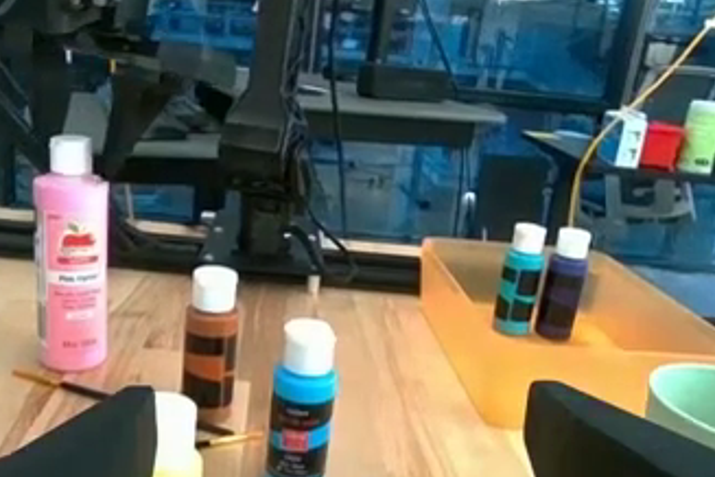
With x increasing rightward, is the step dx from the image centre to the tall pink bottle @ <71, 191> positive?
no

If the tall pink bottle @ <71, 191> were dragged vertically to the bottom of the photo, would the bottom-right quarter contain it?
no

